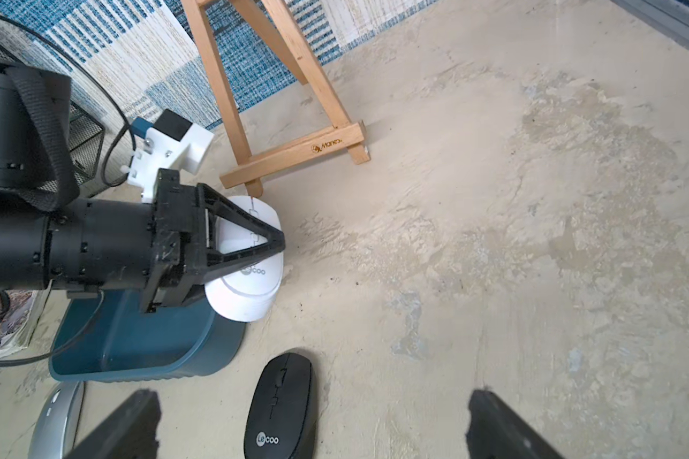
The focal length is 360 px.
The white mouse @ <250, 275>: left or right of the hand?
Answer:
I'd say left.
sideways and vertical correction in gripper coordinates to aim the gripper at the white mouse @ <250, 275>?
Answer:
The sideways and vertical offset from the gripper's axis to the white mouse @ <250, 275> is 5.2 cm left and 8.7 cm down.
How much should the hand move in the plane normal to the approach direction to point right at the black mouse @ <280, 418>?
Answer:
2.8 cm left and 18.9 cm down, then it's aligned.
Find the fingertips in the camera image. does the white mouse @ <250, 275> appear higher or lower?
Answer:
The white mouse @ <250, 275> is higher in the camera image.
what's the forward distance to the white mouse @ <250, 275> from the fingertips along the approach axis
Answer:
17.6 cm forward.
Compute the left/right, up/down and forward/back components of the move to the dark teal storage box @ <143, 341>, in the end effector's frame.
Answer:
The hand-frame displacement from the fingertips to the dark teal storage box @ <143, 341> is 21.5 cm left, 25.4 cm down and 27.2 cm forward.
